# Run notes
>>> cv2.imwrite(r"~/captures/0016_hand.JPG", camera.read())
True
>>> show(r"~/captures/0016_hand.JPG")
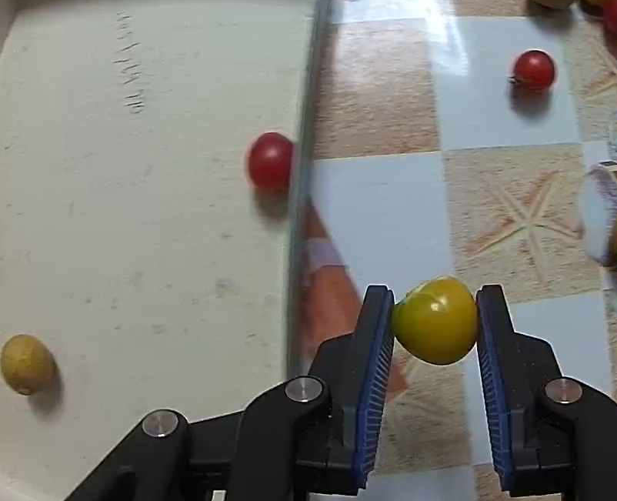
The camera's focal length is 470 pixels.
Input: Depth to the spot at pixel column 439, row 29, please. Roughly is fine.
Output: I'd estimate 193 mm.
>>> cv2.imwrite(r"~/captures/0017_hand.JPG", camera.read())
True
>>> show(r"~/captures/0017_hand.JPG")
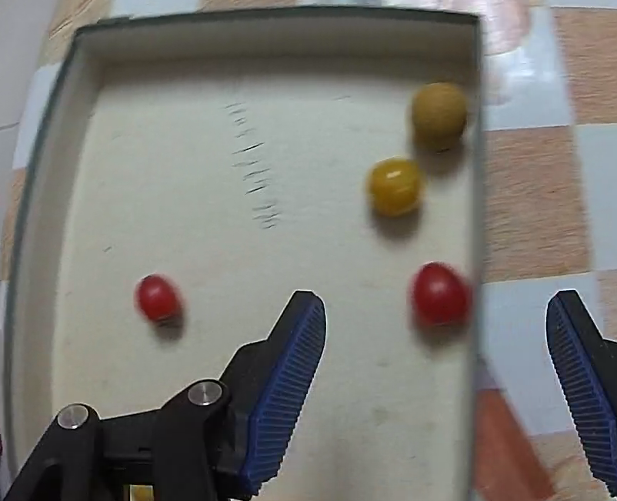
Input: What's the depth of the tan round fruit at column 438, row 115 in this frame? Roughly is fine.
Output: The depth is 172 mm.
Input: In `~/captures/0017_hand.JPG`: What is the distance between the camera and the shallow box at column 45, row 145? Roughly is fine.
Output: Depth: 213 mm.
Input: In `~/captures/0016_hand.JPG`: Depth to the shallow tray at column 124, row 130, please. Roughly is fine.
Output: Somewhere near 205 mm.
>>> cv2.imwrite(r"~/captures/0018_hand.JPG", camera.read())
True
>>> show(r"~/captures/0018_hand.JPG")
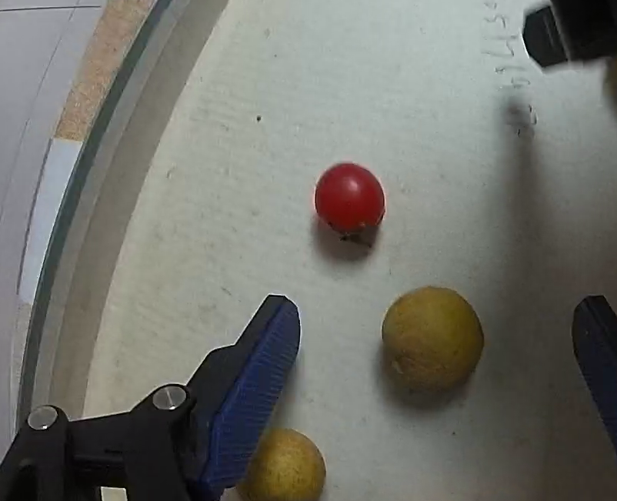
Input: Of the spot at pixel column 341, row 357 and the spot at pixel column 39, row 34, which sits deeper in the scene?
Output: the spot at pixel column 39, row 34
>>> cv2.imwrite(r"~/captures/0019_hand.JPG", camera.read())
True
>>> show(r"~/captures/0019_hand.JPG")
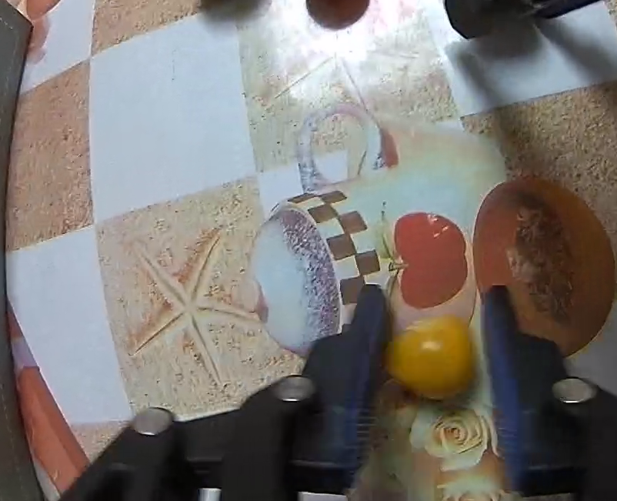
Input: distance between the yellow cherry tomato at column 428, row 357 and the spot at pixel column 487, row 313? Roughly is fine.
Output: Just about 18 mm.
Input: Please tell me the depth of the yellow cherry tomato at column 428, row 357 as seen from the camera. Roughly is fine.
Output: That's 113 mm.
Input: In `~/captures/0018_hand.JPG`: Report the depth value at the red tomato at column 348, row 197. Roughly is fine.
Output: The camera is 129 mm from the red tomato at column 348, row 197.
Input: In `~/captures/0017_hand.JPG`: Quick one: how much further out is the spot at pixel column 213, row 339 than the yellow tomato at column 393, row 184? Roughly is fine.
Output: That's about 28 mm.
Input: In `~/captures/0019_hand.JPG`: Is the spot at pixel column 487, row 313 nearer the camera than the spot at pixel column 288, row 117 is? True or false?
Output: True
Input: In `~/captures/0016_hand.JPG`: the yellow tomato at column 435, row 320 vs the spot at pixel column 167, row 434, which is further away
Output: It's the yellow tomato at column 435, row 320.
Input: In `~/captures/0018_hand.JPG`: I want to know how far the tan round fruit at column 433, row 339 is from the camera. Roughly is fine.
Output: The depth is 113 mm.
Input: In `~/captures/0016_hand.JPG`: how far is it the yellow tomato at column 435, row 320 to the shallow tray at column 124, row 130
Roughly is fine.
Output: It's about 167 mm.
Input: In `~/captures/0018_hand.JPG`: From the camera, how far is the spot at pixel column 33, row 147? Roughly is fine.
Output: Its depth is about 897 mm.
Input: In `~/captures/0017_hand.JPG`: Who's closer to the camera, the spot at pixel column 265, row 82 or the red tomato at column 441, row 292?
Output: Going with the red tomato at column 441, row 292.
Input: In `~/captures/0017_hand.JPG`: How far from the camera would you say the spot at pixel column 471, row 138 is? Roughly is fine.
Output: I'd say 187 mm.
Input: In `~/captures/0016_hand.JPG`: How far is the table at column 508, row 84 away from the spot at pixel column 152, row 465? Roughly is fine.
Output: Approximately 195 mm.
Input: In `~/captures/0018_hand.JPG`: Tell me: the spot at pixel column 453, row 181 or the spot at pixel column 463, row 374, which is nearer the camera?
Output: Closer: the spot at pixel column 463, row 374
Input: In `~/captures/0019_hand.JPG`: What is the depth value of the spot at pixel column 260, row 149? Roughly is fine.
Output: It's roughly 144 mm from the lens.
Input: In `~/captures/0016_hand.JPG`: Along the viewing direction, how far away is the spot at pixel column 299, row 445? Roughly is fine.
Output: Its depth is about 79 mm.
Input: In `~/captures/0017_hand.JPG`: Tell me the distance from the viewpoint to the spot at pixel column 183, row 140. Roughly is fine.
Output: 221 mm, roughly.
